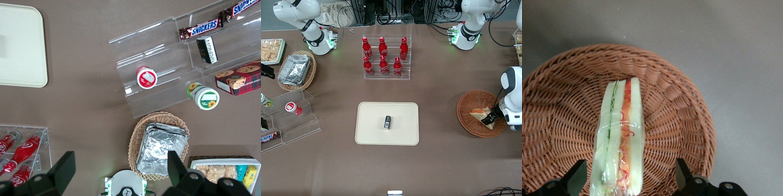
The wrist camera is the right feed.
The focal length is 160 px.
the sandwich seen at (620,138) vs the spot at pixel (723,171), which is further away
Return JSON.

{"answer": "spot at pixel (723,171)"}

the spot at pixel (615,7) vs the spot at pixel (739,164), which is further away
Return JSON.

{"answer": "spot at pixel (739,164)"}

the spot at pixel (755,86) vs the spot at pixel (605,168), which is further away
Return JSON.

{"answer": "spot at pixel (755,86)"}

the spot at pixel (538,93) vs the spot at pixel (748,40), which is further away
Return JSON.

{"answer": "spot at pixel (748,40)"}

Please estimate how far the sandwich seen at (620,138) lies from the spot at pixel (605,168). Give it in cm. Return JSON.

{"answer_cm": 3}

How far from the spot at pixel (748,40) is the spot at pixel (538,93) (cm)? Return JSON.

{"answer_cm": 33}

